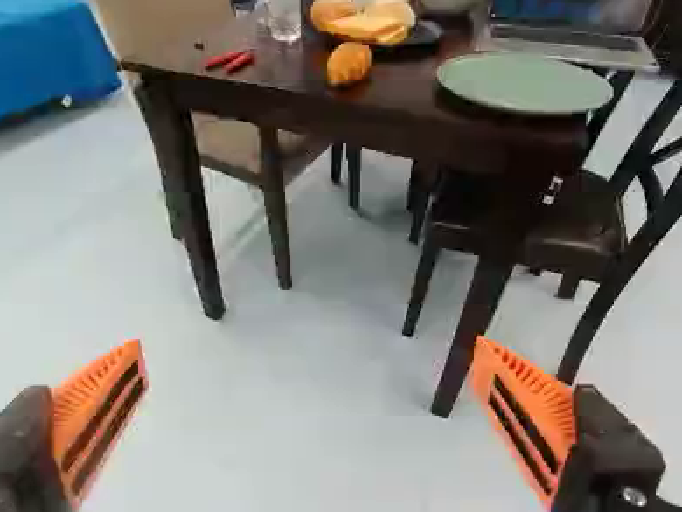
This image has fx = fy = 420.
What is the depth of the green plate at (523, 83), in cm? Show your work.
Real span ≈ 24.5 cm
Endpoints: (437, 76), (611, 92)
Apparent span = √((611 − 437)² + (92 − 76)²) = 175 px
Depth = focal length × real span / apparent span = 420 × 24.5 / 175 = 58.8 cm
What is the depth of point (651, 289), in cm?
122.4
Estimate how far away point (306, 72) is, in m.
0.701
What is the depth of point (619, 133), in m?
1.999
